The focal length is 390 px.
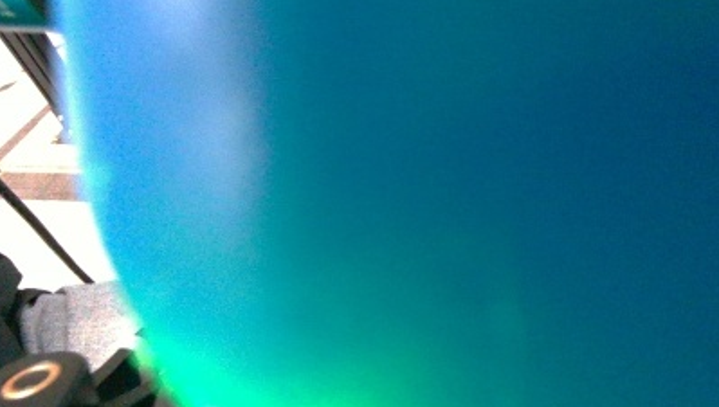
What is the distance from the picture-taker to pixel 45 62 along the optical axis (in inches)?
52.95

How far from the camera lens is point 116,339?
1.058 ft

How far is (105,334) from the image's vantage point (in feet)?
1.062

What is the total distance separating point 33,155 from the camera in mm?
1384

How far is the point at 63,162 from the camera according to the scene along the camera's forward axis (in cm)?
135.7

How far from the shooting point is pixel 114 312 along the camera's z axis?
33.7 cm

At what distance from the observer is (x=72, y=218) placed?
1206 millimetres

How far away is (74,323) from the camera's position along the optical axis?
327mm
